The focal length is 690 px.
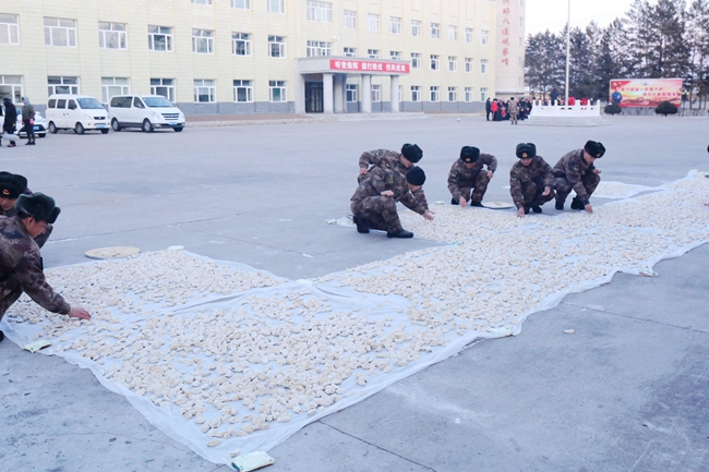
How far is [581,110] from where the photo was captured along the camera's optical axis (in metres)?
39.0

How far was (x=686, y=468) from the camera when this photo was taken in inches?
114

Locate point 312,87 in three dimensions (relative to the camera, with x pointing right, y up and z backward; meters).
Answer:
(-3.02, 10.67, -49.65)

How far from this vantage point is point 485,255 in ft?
21.5

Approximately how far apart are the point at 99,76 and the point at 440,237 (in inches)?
1387

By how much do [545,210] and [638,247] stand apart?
2.41 m

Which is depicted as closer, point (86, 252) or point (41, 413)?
point (41, 413)

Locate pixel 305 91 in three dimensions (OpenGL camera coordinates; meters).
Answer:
(-3.46, 10.34, -49.22)

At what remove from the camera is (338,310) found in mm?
5019

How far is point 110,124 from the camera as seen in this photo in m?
31.9

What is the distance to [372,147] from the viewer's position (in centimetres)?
2003

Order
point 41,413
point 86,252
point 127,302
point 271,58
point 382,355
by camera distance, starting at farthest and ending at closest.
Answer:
point 271,58 > point 86,252 > point 127,302 > point 382,355 > point 41,413

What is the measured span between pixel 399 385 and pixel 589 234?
455 centimetres

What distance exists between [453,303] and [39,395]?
2804mm

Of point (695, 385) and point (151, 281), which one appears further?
point (151, 281)

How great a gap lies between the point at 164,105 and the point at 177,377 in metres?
29.5

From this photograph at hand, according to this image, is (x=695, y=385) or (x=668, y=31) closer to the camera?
(x=695, y=385)

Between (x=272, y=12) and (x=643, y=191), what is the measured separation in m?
39.5

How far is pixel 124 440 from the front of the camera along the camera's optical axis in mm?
3162

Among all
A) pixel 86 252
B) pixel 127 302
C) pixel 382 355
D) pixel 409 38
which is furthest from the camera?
pixel 409 38

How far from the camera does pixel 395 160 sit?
330 inches

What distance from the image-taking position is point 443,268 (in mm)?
6065

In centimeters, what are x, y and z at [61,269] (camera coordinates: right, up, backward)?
(-256, -29, -606)
